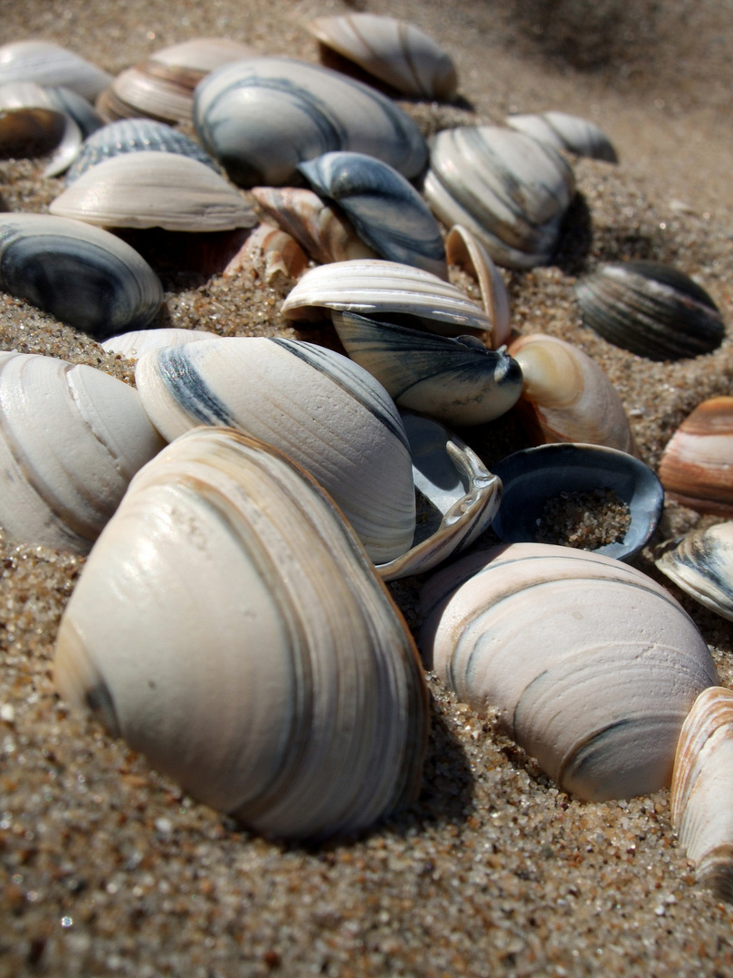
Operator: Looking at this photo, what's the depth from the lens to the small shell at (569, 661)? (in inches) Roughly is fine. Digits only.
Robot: 3
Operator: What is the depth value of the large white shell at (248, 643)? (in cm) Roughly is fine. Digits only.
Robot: 7
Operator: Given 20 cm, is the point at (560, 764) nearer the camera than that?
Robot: yes
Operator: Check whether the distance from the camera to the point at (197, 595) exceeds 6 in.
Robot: no
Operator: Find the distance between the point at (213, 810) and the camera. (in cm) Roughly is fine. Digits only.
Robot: 7
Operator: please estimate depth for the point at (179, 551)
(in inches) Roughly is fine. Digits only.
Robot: 3
